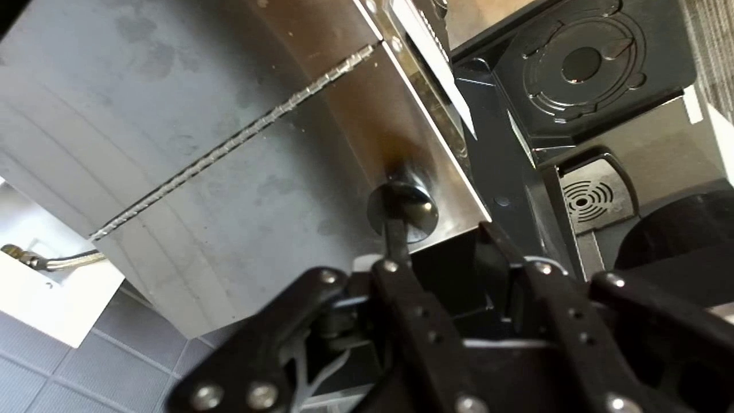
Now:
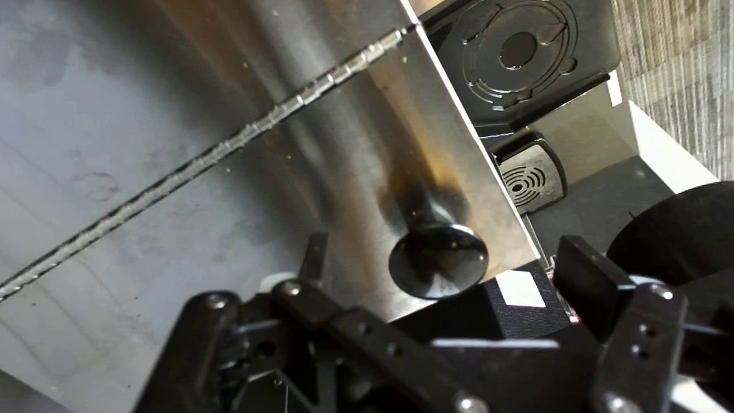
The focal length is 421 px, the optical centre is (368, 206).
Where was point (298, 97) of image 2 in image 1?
[307, 89]
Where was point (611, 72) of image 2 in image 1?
[686, 88]
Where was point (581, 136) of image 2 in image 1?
[654, 153]
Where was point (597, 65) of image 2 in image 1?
[669, 80]
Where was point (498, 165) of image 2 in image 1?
[559, 177]
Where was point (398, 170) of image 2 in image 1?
[378, 144]
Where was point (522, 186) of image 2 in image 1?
[586, 200]
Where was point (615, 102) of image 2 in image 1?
[693, 119]
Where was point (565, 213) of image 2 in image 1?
hidden
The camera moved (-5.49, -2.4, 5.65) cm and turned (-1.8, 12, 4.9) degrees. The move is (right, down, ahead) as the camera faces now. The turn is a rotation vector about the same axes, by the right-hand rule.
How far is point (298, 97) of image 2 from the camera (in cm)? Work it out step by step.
Same point in image 1: (307, 89)
Lens distortion: small
Without the rotation = (307, 89) rotated by (1.8, -12, -4.9) degrees = (200, 77)
Disparity in x = 200 - 298 = -98 px
Pixels from centre = 200 - 368 = -168 px
Depth = (focal length * move right - pixels from centre * move ahead) / disparity = (421 * (-5.49) - (-168) * 5.65) / (-98) = (-2311.29 - (-949.2)) / (-98) = -1362.09 / (-98) = 13.9 cm
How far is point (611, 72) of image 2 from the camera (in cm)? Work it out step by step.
Same point in image 1: (686, 88)
Lens distortion: small
Without the rotation = (686, 88) rotated by (1.8, -12, -4.9) degrees = (557, 68)
Disparity in x = 557 - 611 = -54 px
Pixels from centre = 557 - 368 = 189 px
Depth = (focal length * move right - pixels from centre * move ahead) / disparity = (421 * (-5.49) - 189 * 5.65) / (-54) = (-2311.29 - 1067.85) / (-54) = -3379.14 / (-54) = 62.6 cm
